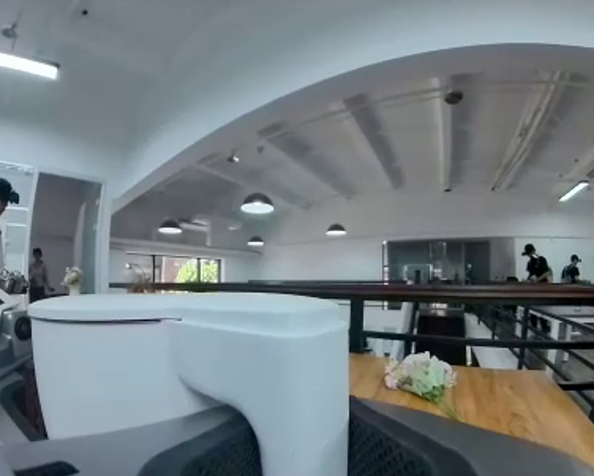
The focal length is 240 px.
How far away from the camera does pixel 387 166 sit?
16.749 feet

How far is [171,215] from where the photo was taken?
5.60 m

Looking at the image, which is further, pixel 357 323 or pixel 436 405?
pixel 357 323

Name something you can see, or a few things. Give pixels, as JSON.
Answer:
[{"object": "handle", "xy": [294, 446]}]

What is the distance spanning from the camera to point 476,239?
5059 mm

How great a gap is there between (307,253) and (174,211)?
146.23 inches

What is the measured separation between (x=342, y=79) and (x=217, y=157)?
3632 millimetres

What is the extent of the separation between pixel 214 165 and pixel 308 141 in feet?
6.48

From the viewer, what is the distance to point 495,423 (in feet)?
0.92

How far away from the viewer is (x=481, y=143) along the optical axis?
3.70m

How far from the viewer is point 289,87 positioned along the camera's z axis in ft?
4.78

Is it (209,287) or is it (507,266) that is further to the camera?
(507,266)

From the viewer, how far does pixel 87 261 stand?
9.059ft

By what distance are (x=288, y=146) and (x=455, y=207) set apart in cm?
429.1

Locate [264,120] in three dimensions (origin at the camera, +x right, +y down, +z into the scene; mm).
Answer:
(-236, -858, 1704)

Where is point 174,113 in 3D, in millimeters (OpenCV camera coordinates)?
(-1309, -1384, 2373)

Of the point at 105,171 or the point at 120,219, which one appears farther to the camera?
the point at 120,219

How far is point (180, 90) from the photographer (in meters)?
2.42
